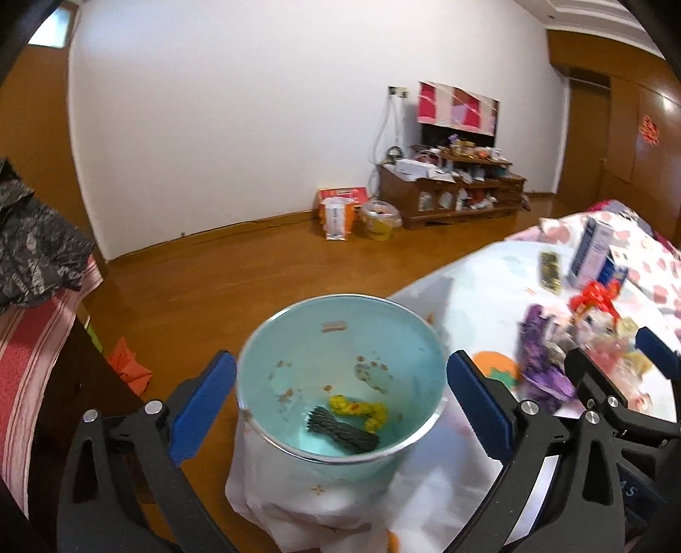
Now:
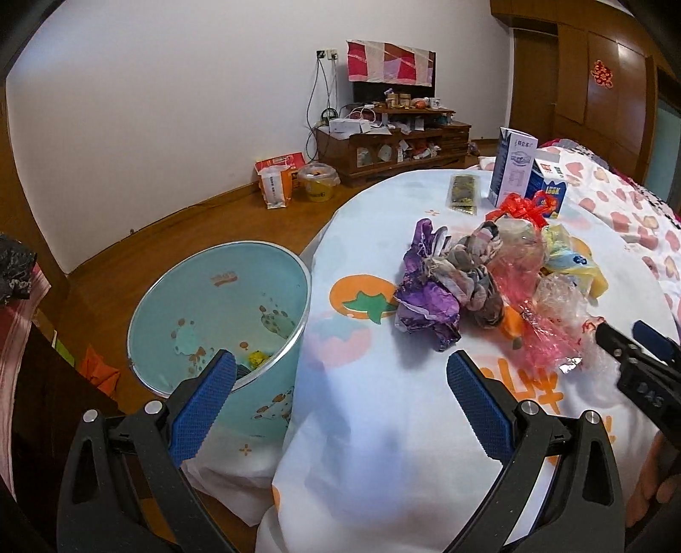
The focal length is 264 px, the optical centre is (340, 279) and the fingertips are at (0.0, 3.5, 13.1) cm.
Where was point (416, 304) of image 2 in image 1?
[544, 384]
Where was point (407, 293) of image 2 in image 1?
[534, 374]
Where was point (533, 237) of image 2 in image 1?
[612, 328]
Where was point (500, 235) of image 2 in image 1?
[594, 327]
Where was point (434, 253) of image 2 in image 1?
[545, 337]
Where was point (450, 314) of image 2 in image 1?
[568, 394]
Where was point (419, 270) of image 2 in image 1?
[543, 355]
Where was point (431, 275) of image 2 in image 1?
[554, 361]
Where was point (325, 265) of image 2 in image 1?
[460, 338]
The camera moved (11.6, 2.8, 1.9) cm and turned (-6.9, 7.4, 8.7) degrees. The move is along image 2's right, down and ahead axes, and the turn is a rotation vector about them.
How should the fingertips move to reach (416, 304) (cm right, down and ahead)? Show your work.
Same point in image 1: (544, 384)
Lens distortion: too large to triangulate
Depth ≈ 18.4 cm
Right of the camera ≈ 5.5 cm
Down from the camera ≈ 1.8 cm
From the fingertips = (right, down, depth) - fingertips = (5.5, 1.8, 18.4) - (0.0, 3.5, 13.1) = (5.5, -1.7, 5.3) cm
If I closed now, would that point be between the fingertips? no
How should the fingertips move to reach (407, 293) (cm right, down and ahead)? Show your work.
Same point in image 1: (534, 374)
Lens distortion: too large to triangulate
Depth ≈ 20.0 cm
Right of the camera = (x - centre x) * depth / focal length = (407 - 340) * 20.0 / 264 = 5.1 cm
Down from the camera = (y - centre y) * depth / focal length = (293 - 279) * 20.0 / 264 = 1.1 cm
From the fingertips = (right, down, depth) - fingertips = (5.1, 1.1, 20.0) - (0.0, 3.5, 13.1) = (5.1, -2.4, 6.9) cm
If I closed now, would that point be between the fingertips? no
